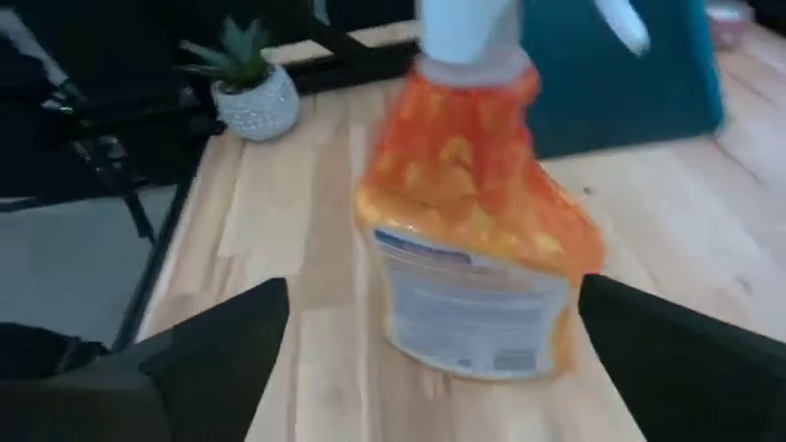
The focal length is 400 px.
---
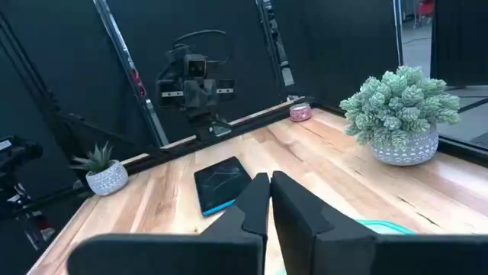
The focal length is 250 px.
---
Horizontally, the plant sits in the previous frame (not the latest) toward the left.
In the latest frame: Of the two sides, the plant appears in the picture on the right.
